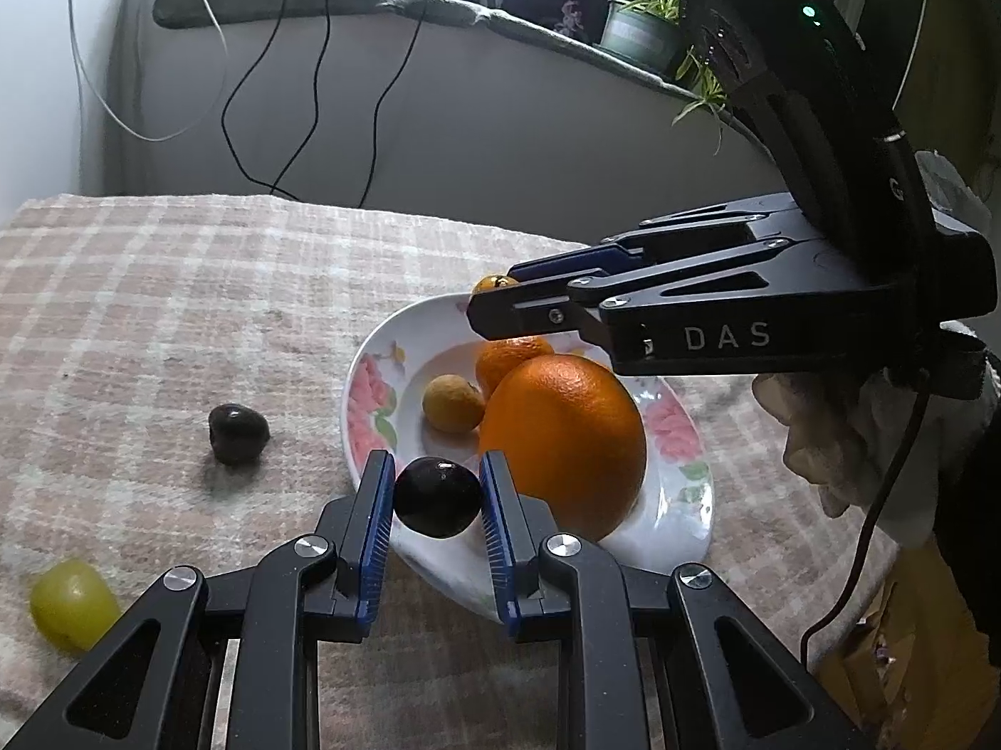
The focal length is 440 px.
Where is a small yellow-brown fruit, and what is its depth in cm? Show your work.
Location: (453, 403)
Opposite edges: (445, 435), (460, 375)
Span in pixels = sqrt((460 - 445)^2 + (435 - 375)^2) = 62 px
Actual span: about 2.7 cm
Distance from the camera = focal length * actual span / span in pixels = 440 * 2.7 / 62 = 19.2 cm
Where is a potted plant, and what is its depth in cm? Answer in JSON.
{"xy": [642, 23], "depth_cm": 50.5}
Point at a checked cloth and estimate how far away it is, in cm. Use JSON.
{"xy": [160, 304], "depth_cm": 21.1}
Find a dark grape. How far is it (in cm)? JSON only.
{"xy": [438, 497], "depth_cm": 10.6}
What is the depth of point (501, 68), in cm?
49.8
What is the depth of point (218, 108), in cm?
44.6
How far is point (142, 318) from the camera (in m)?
0.199
